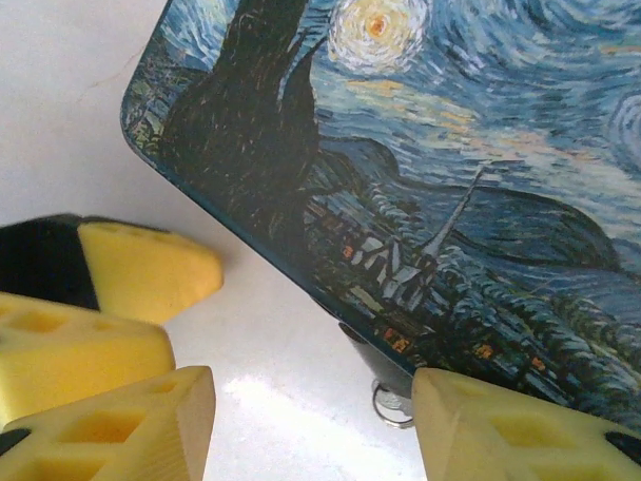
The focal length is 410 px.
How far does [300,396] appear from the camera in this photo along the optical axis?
183 mm

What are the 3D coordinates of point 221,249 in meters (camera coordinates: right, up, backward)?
(-0.047, -0.004, -0.197)

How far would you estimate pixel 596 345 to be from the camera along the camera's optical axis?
7.7cm

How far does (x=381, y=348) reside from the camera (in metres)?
0.093

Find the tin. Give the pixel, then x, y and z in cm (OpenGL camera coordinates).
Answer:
[451,166], at (2.7, 1.5, -8.6)

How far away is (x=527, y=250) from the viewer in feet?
0.264

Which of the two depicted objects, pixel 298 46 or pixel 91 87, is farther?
pixel 91 87

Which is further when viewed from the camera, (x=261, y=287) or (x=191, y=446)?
(x=261, y=287)

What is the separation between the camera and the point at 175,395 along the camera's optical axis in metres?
0.076

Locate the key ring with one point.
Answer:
(393, 402)

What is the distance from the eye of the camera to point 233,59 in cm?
10.6

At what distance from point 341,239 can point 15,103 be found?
266 millimetres

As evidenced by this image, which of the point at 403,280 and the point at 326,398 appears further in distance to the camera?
the point at 326,398

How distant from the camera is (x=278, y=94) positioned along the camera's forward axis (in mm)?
101

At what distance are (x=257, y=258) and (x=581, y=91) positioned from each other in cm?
14.2

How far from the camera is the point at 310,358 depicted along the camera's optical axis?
0.181 metres

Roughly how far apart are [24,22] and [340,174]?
27.1cm

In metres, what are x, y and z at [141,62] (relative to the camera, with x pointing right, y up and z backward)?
(-0.052, 0.052, -0.118)

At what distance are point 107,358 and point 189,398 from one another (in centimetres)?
2.9
